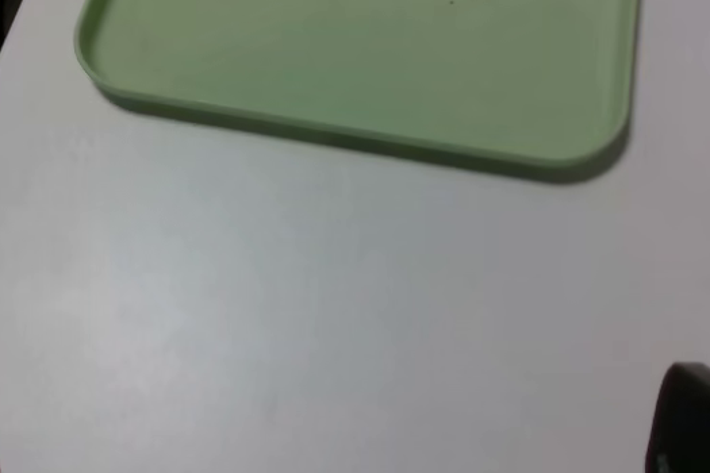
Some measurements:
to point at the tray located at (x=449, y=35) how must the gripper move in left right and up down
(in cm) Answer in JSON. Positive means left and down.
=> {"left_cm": -7.5, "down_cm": -1.0}
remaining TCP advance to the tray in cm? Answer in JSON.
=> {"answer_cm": 30.2}
